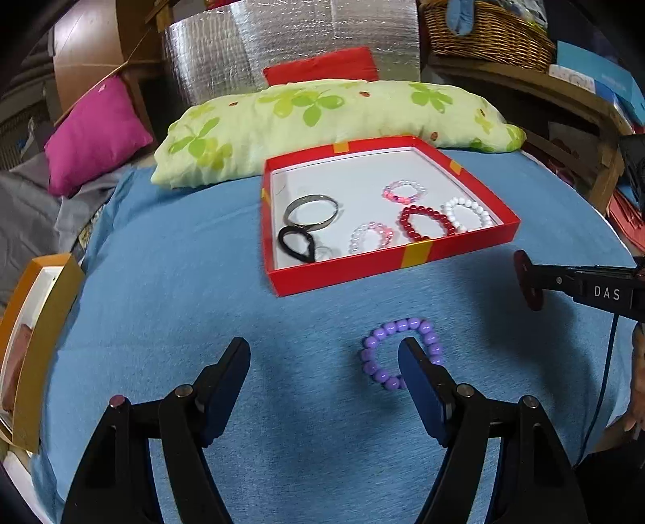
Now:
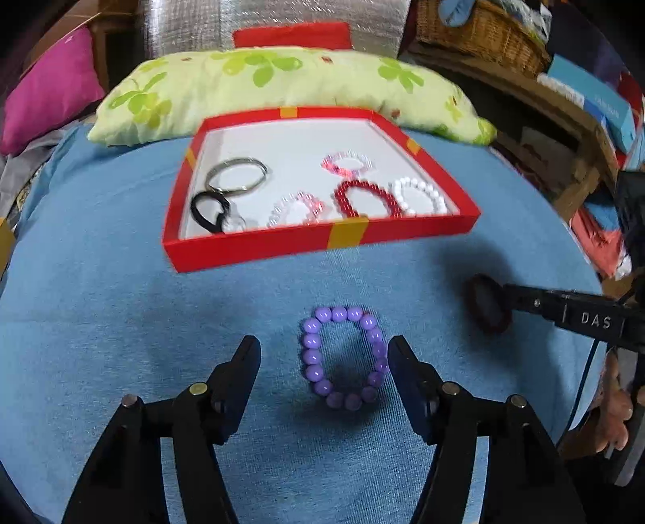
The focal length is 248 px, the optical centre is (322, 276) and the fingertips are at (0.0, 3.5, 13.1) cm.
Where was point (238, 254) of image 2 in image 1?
[329, 278]
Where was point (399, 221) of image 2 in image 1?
[454, 238]
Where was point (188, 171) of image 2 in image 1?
[268, 210]
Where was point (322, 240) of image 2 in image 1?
[397, 260]
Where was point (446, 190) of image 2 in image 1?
[488, 203]
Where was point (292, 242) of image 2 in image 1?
[372, 265]
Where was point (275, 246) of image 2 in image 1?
[358, 269]
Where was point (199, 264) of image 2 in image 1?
[298, 288]
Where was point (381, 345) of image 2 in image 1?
[437, 346]
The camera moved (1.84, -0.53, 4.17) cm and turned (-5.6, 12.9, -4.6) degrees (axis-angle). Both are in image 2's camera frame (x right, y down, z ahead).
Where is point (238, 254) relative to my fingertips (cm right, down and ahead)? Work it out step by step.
Same point in image 1: (329, 278)
Lens distortion: too large to triangulate
Depth ≈ 16.0 cm
Right of the camera ≈ -5.6 cm
Down from the camera ≈ -1.5 cm
From the fingertips = (right, down, depth) − fingertips = (-5.6, -1.5, 16.0) − (0.0, 3.5, 13.1) = (-5.6, -5.0, 2.9) cm
Between the fingers? no
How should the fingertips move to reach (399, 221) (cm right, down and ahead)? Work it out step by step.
Same point in image 1: (454, 238)
Lens distortion: too large to triangulate
Depth ≈ 17.4 cm
Right of the camera ≈ 5.7 cm
Down from the camera ≈ -4.1 cm
From the fingertips = (right, down, depth) − fingertips = (5.7, -4.1, 17.4) − (0.0, 3.5, 13.1) = (5.7, -7.6, 4.3) cm
Between the fingers? no
